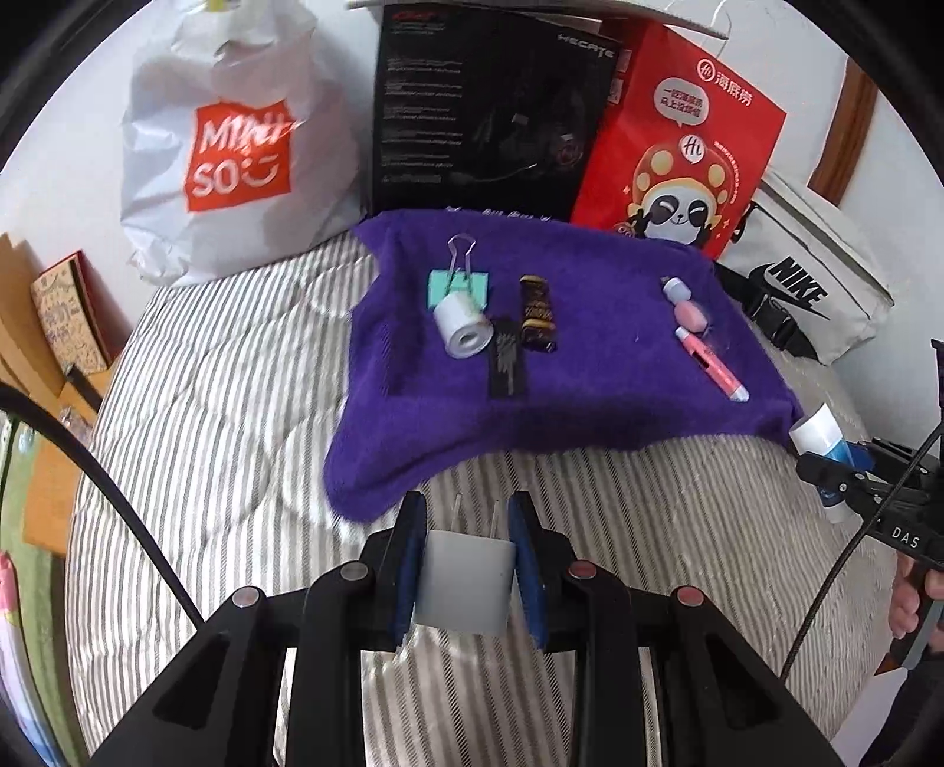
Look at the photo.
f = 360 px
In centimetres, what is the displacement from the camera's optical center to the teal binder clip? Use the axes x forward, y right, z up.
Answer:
24.6, -1.6, 9.0
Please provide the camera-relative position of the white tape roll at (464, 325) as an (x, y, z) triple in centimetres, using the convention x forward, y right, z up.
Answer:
21.0, -0.1, 5.0
